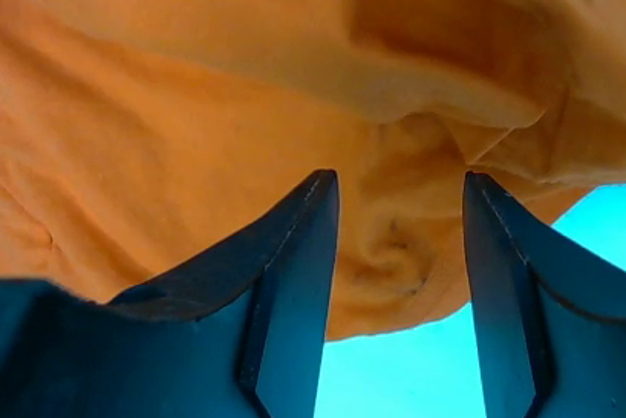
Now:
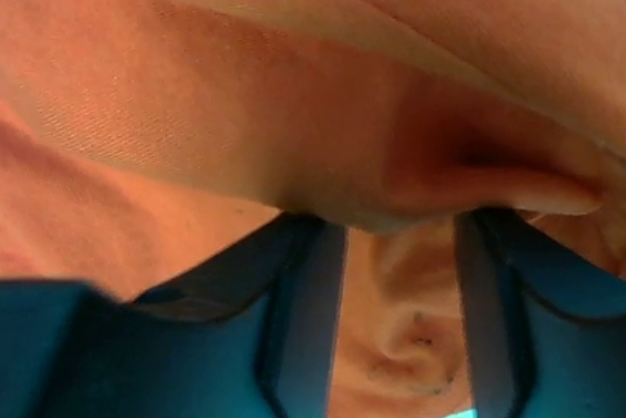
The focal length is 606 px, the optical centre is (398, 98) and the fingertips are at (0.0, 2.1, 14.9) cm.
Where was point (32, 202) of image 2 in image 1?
[65, 120]
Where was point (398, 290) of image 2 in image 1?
[374, 189]
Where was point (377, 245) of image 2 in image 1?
[354, 146]
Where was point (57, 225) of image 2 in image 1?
[85, 143]
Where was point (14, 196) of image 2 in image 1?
[50, 115]
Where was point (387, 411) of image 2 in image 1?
[371, 318]
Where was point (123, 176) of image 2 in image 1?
[142, 95]
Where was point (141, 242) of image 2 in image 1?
[155, 160]
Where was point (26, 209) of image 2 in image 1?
[60, 126]
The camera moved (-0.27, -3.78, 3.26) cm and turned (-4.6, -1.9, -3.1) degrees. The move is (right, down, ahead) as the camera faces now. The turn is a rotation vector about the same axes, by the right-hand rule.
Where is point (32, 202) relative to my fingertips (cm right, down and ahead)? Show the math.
Match in image 1: (65, 120)
Lens distortion: small
With the camera's turn undone = (65, 120) rotated by (4.6, 1.9, 3.1) degrees = (91, 54)
Disparity in y = 54 − 202 = -148 px
Pixels from centre = 54 − 98 = -44 px
Depth = (focal length × move down − pixels from centre × move ahead) ÷ disparity = (606 × (-3.78) − (-44) × 3.26) ÷ (-148) = (-2290.68 − (-143.44)) ÷ (-148) = -2147.24 ÷ (-148) = 14.5 cm
Right of the camera = (x − centre x) × depth ÷ focal length = (32 − 398) × 14.5 ÷ 606 = -8.8 cm
Down from the camera = (y − centre y) × depth ÷ focal length = (202 − 98) × 14.5 ÷ 606 = 2.5 cm
From the fingertips = (right, down, depth) − fingertips = (-8.8, 2.5, 14.5) − (0.0, 2.1, 14.9) = (-8.8, 0.4, -0.4) cm
Would closing now pinch that exact spot? no
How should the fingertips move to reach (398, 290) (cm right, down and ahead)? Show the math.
Match in image 1: (374, 189)
Lens distortion: small
With the camera's turn undone = (374, 189) rotated by (4.6, 1.9, 3.1) degrees = (391, 139)
Disparity in y = 139 − 290 = -151 px
Pixels from centre = 139 − 98 = 41 px
Depth = (focal length × move down − pixels from centre × move ahead) ÷ disparity = (606 × (-3.78) − 41 × 3.26) ÷ (-151) = (-2290.68 − 133.66) ÷ (-151) = -2424.34 ÷ (-151) = 16.1 cm
Right of the camera = (x − centre x) × depth ÷ focal length = (398 − 398) × 16.1 ÷ 606 = 0.0 cm
Down from the camera = (y − centre y) × depth ÷ focal length = (290 − 98) × 16.1 ÷ 606 = 5.1 cm
From the fingertips = (right, down, depth) − fingertips = (0.0, 5.1, 16.1) − (0.0, 2.1, 14.9) = (0.0, 3.0, 1.2) cm
Would closing now pinch that exact spot? no
